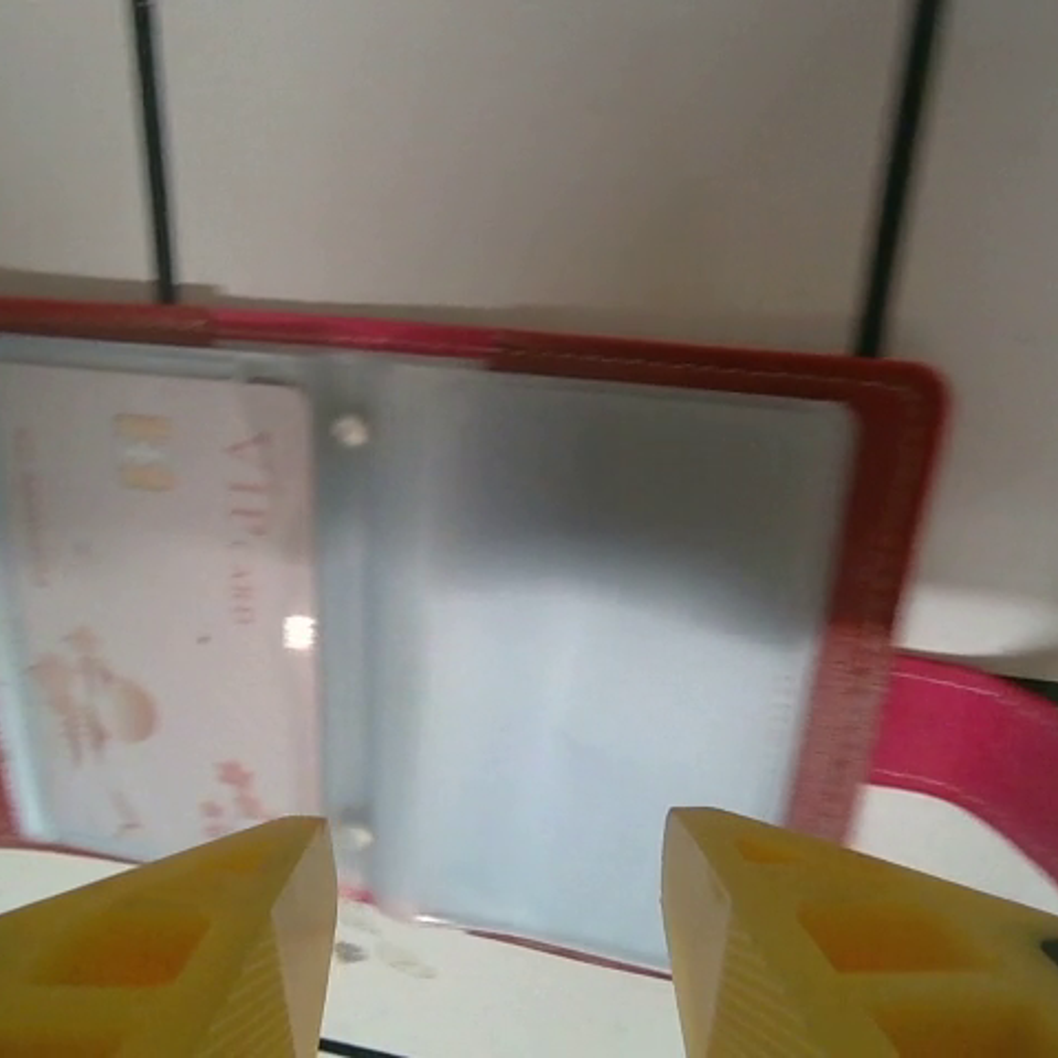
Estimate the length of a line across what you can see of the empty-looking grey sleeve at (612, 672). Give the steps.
Physical size ≈ 6.6 cm
Opposite edges: (369, 651), (811, 690)
Apparent size = sqrt((811 - 369)^2 + (690 - 651)^2) = 444 px
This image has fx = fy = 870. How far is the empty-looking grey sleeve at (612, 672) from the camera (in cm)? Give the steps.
Distance from the camera = focal length * physical size / apparent size = 870 * 6.6 / 444 = 12.9 cm
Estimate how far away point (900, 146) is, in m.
0.103
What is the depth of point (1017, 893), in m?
0.132
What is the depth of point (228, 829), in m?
0.151
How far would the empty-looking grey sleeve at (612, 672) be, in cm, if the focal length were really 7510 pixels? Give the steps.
Distance from the camera = focal length * physical size / apparent size = 7510 * 6.6 / 444 = 111.6 cm
